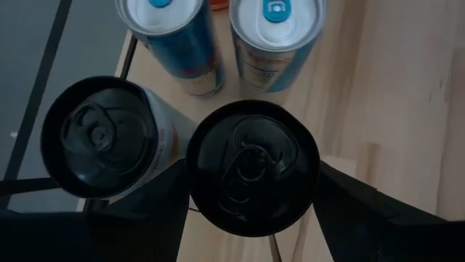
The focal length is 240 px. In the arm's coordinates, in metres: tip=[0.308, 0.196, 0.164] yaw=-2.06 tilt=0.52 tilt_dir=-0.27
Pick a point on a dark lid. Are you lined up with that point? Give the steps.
Dark lid: at (252, 159)
Going straight down, the gripper lands at: (255, 174)
Gap right in the image: about -0.001 m
Gap up in the image: about 0.005 m
Image right, in the arm's axes = (cos(yaw), sin(yaw)) = (cos(-2.06), sin(-2.06)) = (-0.470, -0.883)
Image up, in the arm's axes = (-sin(yaw), cos(yaw)) = (0.883, -0.470)
Move = gap right * image right + gap up * image up = -0.001 * (-0.470, -0.883) + 0.005 * (0.883, -0.470) = (0.005, -0.001) m
New position = tip + move = (0.308, 0.196) + (0.005, -0.001) = (0.313, 0.195) m
Distance to move = sqrt(0.005^2 + (-0.001)^2) = 0.005 m
Lined up (within 0.02 m)? 0.005 < 0.02, so yes
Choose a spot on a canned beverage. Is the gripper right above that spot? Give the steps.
Canned beverage: at (170, 24)
Going straight down, the gripper lands at: (255, 174)
Gap right in the image: about -0.045 m
Gap up in the image: about 0.080 m
Image right, in the arm's axes = (cos(yaw), sin(yaw)) = (cos(-2.06), sin(-2.06)) = (-0.470, -0.883)
Image up, in the arm's axes = (-sin(yaw), cos(yaw)) = (0.883, -0.470)
Move = gap right * image right + gap up * image up = -0.045 * (-0.470, -0.883) + 0.080 * (0.883, -0.470) = (0.092, 0.002) m
New position = tip + move = (0.308, 0.196) + (0.092, 0.002) = (0.400, 0.198) m
Distance to move = sqrt(0.092^2 + 0.002^2) = 0.092 m
Lined up (within 0.02 m)? 0.092 >= 0.02, so no
